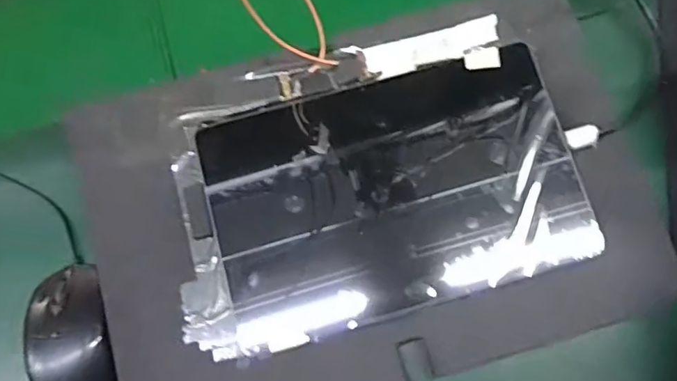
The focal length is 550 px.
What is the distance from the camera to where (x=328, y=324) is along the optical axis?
36.3cm

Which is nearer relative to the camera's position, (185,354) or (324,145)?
(185,354)

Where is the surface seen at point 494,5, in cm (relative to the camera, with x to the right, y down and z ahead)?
(12.3, -14.3, 42.4)

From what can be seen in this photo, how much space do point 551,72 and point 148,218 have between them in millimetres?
312

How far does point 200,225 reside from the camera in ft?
1.283

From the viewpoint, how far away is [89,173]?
16.88 inches

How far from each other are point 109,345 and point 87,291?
4.0 cm

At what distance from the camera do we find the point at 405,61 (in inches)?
16.16

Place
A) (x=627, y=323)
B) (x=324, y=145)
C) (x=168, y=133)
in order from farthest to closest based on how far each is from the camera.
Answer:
(x=324, y=145) > (x=168, y=133) > (x=627, y=323)

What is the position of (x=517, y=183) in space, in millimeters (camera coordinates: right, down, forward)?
(125, -4, 373)

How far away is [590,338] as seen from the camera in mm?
361

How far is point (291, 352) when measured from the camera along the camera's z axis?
364 mm

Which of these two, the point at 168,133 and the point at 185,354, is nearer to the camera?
the point at 185,354

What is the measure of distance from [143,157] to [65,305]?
0.378 feet

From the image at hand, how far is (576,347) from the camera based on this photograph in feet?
1.188

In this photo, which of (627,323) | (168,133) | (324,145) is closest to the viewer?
(627,323)

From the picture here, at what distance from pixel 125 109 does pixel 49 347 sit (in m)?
0.176

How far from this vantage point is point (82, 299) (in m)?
0.389

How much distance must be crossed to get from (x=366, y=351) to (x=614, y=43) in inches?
12.32

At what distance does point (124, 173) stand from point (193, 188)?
60 mm

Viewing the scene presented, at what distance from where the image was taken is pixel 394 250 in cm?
36.7

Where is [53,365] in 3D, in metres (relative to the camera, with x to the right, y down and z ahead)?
(-0.190, 0.119, 0.383)
